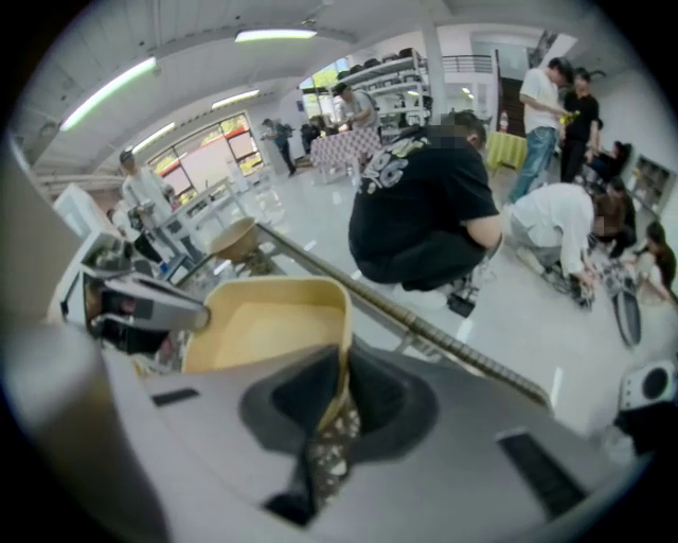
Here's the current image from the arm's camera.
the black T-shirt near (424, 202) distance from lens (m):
0.42
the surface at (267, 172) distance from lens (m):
4.69
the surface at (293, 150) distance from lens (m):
4.71
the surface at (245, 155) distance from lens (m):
4.35
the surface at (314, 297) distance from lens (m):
0.15
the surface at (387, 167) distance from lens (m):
0.43
